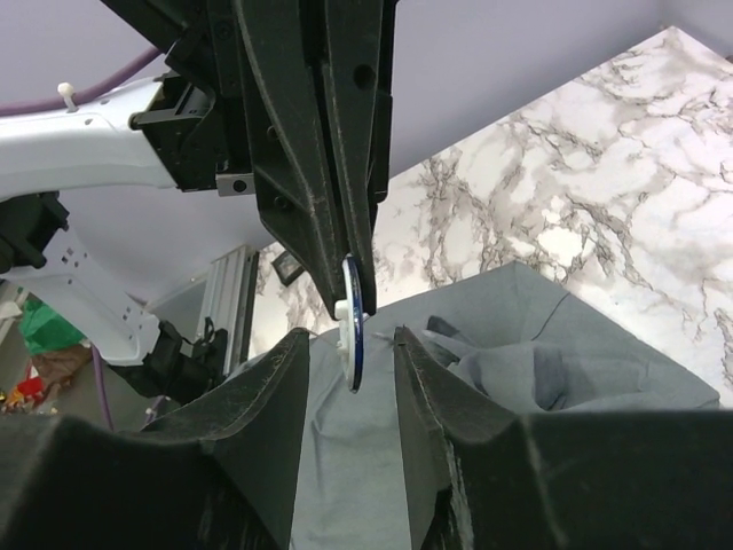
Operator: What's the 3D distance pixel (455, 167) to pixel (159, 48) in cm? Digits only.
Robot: 48.1
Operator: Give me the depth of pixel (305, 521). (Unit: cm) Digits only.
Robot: 45.8
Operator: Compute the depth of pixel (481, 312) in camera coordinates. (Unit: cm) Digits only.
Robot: 49.1
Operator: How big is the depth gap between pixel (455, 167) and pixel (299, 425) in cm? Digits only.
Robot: 53.7
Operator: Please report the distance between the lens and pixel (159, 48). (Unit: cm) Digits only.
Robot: 24.3
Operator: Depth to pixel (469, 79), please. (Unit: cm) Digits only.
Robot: 65.4
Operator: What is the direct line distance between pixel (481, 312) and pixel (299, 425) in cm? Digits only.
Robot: 39.6
